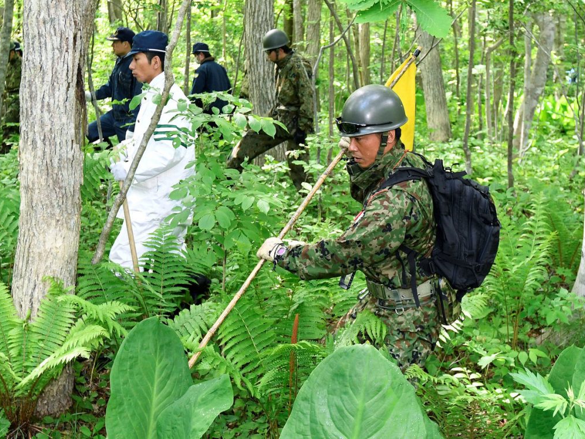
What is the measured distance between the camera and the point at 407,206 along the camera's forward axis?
310 centimetres

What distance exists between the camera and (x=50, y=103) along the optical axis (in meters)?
3.50

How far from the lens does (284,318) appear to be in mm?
4148

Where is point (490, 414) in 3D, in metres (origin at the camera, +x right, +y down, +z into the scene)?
(1.18, 1.16, 3.54)

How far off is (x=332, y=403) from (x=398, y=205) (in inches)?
55.2

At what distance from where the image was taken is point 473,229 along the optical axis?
10.8 feet

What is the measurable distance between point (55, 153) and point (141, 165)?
0.99 meters

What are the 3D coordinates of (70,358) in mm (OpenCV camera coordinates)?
(-1153, 723, 3073)

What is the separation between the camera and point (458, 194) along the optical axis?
3246mm

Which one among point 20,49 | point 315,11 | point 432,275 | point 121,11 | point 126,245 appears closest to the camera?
point 432,275

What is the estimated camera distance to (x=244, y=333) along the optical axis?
3.78m

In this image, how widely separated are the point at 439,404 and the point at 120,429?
6.28 ft

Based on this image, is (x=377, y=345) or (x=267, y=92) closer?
(x=377, y=345)

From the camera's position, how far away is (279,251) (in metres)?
3.39

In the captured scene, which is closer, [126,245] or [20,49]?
[126,245]

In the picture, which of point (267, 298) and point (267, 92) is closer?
point (267, 298)

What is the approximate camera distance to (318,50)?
11.8 metres

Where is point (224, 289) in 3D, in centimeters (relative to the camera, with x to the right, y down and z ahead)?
(-53, 54, 456)

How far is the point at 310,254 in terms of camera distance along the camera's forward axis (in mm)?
3229

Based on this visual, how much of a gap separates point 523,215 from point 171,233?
165 inches

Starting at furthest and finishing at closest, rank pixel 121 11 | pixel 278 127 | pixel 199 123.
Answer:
pixel 121 11 > pixel 278 127 > pixel 199 123

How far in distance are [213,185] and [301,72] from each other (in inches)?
140

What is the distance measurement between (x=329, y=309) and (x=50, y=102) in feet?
9.43
